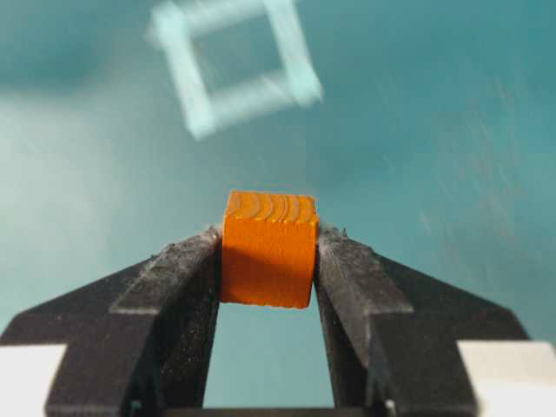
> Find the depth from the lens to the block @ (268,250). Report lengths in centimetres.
Looks like 13.4 centimetres.
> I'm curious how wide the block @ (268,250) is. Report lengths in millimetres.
22 millimetres wide.
